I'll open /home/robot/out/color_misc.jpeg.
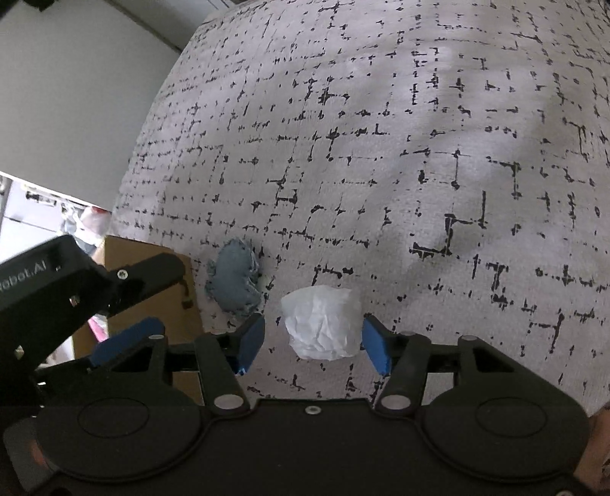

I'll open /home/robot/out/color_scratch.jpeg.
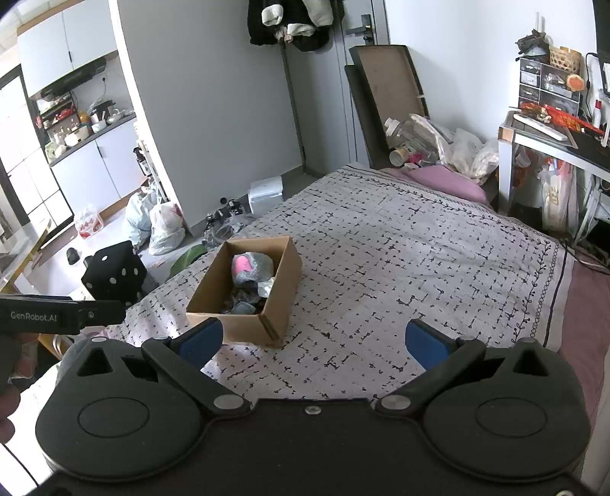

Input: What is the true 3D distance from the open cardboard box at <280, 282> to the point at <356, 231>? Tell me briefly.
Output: 26.9 centimetres
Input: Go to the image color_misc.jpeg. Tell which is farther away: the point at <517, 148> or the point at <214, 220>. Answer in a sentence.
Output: The point at <214, 220>, it's more distant.
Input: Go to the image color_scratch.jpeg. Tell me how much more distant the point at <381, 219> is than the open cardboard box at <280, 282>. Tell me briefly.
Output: Roughly 21.0 centimetres.
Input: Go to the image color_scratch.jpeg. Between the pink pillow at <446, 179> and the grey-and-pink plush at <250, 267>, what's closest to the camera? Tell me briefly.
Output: The grey-and-pink plush, I think.
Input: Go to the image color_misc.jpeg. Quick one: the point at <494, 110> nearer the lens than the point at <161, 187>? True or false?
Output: True
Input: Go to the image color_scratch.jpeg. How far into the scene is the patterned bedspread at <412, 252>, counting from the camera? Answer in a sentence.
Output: That's 58.3 centimetres.
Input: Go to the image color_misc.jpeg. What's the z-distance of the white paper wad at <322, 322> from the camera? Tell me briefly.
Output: 14.9 centimetres.
